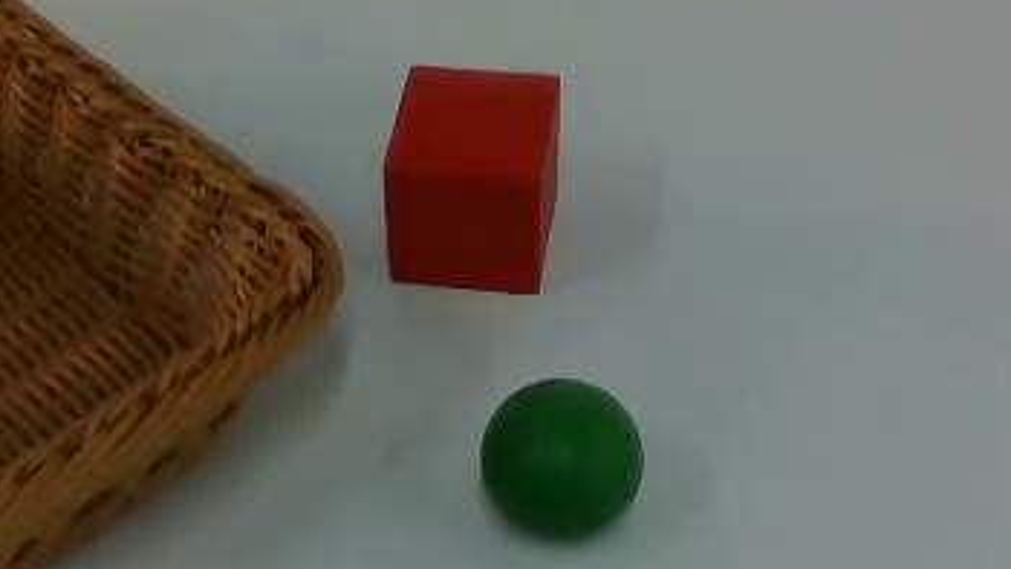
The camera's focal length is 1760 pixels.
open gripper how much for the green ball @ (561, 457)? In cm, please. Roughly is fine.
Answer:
about 4 cm
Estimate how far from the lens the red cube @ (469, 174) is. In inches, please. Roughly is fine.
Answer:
about 20 in
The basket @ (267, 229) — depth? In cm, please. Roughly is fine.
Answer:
about 48 cm
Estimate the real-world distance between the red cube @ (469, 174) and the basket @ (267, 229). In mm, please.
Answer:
about 67 mm
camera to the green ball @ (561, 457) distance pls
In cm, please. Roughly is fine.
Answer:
about 46 cm
